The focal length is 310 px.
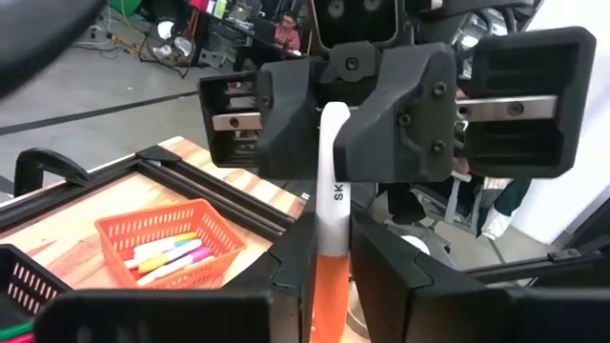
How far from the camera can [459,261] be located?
2.426 meters

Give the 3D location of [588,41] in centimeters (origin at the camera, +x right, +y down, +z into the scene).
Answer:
(11.0, -5.2, 12.0)

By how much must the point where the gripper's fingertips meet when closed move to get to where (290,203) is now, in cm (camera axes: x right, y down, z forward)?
(-4.6, 4.2, 54.7)

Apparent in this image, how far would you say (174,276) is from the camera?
0.342 metres

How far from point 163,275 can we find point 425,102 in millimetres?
370

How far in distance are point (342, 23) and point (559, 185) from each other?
14.083 ft

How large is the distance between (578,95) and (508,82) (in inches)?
1.02

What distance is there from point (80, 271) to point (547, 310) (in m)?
0.442

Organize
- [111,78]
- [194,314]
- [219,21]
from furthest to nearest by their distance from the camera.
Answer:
[219,21] > [111,78] > [194,314]

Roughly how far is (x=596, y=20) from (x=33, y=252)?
4479 mm

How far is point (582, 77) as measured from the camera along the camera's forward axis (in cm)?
12.3

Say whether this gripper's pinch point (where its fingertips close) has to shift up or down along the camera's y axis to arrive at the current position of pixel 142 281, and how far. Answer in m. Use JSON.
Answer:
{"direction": "down", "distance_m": 0.108}

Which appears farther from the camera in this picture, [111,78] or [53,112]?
[111,78]

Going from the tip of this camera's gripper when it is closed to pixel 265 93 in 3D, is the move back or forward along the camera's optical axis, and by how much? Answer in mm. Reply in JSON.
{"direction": "forward", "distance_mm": 45}

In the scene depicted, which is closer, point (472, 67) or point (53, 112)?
point (472, 67)

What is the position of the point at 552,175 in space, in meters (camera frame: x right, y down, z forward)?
(0.107, 0.001, 0.133)

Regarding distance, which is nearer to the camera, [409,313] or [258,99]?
[409,313]

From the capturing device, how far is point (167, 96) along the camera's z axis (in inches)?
124.27

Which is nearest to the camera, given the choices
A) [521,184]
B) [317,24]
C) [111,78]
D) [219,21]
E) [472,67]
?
[472,67]

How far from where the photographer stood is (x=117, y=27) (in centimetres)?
413.9

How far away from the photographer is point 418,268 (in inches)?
2.61

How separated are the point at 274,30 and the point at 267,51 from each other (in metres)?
0.311

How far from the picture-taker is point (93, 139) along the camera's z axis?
6.660 feet

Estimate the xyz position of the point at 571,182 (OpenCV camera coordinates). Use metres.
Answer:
(2.909, 0.089, 3.357)

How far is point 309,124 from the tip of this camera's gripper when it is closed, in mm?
51

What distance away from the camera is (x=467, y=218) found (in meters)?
2.006

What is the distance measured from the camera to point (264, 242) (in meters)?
0.530
